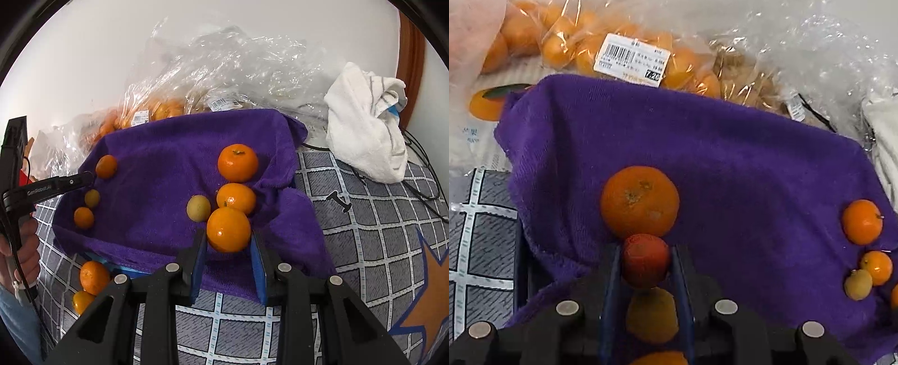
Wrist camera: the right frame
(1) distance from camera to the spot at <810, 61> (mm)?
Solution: 302
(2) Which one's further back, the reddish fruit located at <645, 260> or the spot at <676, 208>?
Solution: spot at <676, 208>
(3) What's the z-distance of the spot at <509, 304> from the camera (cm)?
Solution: 11.5
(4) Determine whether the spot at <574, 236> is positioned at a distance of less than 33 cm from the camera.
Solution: Yes
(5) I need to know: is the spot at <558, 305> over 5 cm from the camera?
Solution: Yes
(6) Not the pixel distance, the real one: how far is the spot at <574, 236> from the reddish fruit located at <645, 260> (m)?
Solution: 0.051
